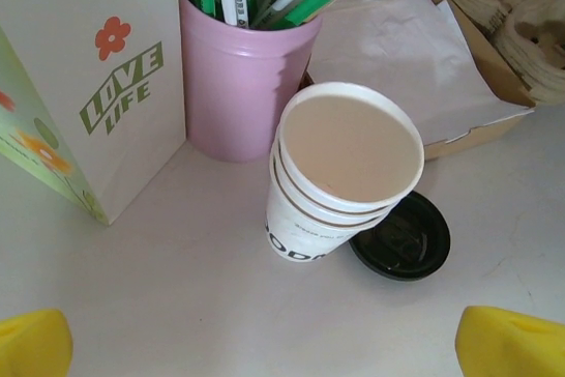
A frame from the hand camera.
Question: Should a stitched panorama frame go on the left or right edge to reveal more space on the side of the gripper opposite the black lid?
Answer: Left

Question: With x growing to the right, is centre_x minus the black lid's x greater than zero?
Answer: No

